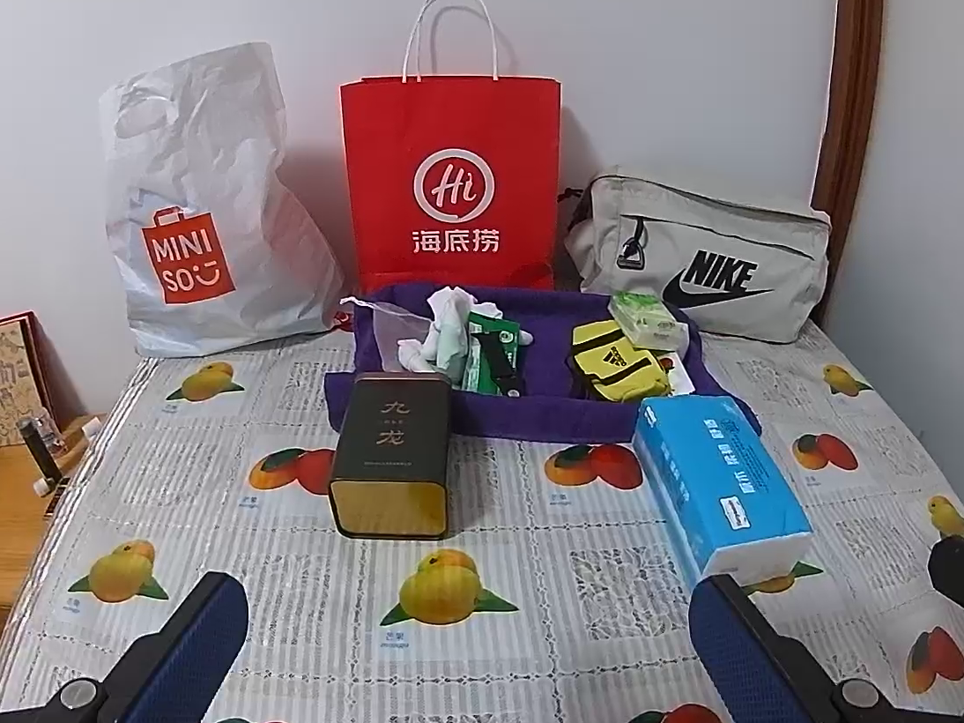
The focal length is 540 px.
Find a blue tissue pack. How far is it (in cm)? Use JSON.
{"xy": [721, 488], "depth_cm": 34.4}
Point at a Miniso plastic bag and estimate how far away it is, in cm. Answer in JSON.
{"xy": [205, 210], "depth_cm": 43.2}
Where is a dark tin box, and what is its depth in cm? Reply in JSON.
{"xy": [390, 457], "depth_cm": 35.9}
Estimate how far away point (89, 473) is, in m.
0.419
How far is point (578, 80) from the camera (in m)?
0.579
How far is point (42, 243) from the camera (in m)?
0.582
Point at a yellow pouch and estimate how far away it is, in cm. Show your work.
Pixel: (611, 364)
Edge pixels: (572, 368), (654, 354)
Size in the image = sqrt((654 - 572)**2 + (368 - 354)**2) = 83 px
Actual size ~ 7.8 cm
Distance = focal length * actual size / size in the image = 540 * 7.8 / 83 = 50.7 cm
